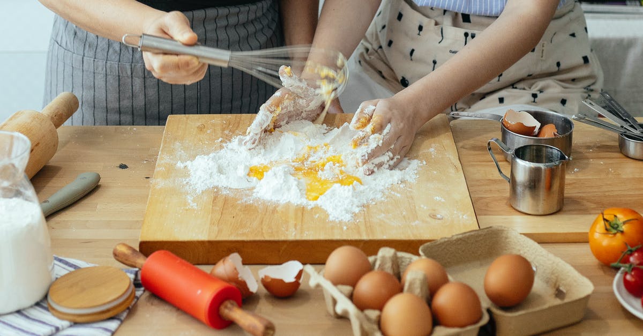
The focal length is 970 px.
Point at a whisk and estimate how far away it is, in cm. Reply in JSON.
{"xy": [261, 61], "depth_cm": 129.7}
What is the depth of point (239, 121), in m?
1.37
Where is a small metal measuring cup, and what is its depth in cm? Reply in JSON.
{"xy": [534, 177], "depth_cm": 111.2}
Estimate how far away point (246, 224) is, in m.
1.10
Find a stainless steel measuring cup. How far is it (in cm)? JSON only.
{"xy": [528, 140], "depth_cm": 121.8}
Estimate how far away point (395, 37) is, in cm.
155.3
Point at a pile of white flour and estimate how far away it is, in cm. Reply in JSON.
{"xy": [282, 169], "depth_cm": 117.6}
